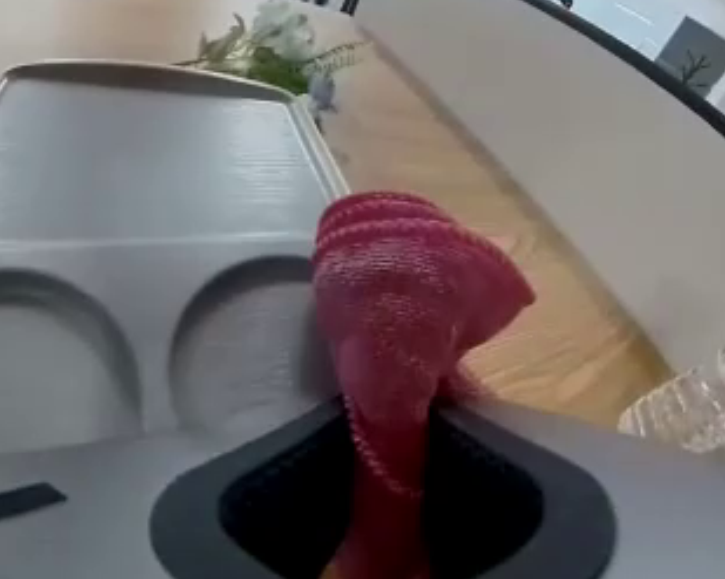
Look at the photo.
[INFO] sensor-to-cloth seen at (404, 296) distance: 9.7 centimeters.
